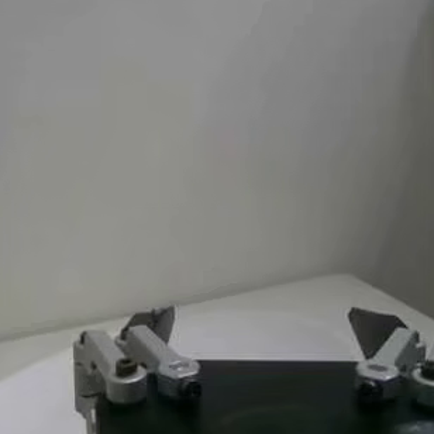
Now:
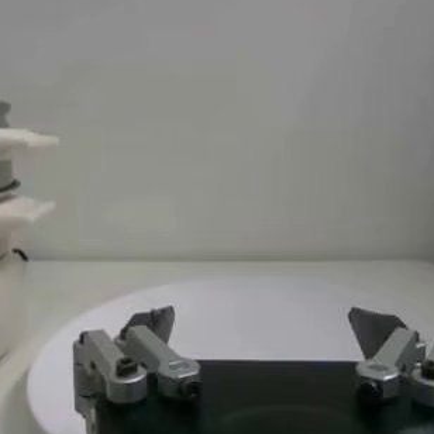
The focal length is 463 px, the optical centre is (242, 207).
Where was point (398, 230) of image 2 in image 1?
[309, 248]
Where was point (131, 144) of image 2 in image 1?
[24, 210]
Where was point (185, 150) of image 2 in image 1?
[82, 206]
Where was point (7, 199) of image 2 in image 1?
out of view
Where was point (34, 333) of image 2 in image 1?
out of view
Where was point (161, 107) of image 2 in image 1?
[50, 167]
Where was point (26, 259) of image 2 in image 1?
out of view
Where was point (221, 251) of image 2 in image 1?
[139, 303]
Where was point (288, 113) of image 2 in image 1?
[181, 153]
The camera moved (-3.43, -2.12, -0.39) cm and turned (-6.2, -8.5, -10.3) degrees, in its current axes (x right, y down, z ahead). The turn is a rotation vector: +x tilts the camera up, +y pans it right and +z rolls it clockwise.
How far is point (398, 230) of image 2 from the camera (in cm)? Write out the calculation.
Same point in image 1: (309, 248)
Lens distortion: small
Corrected for the turn = (309, 248) rotated by (6.2, 8.5, 10.3) degrees = (376, 216)
Disparity in x = 376 - 398 = -22 px
Pixels from centre = 376 - 242 = 134 px
Depth = (focal length * move right - pixels from centre * move ahead) / disparity = (463 * (-3.43) - 134 * (-0.39)) / (-22) = (-1588.09 - (-52.26)) / (-22) = -1535.83 / (-22) = 69.8 cm
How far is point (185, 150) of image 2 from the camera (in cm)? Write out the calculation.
Same point in image 1: (82, 206)
Lens distortion: small
Corrected for the turn = (82, 206) rotated by (6.2, 8.5, 10.3) degrees = (161, 135)
Disparity in x = 161 - 185 = -24 px
Pixels from centre = 161 - 242 = -81 px
Depth = (focal length * move right - pixels from centre * move ahead) / disparity = (463 * (-3.43) - (-81) * (-0.39)) / (-24) = (-1588.09 - 31.59) / (-24) = -1619.68 / (-24) = 67.5 cm
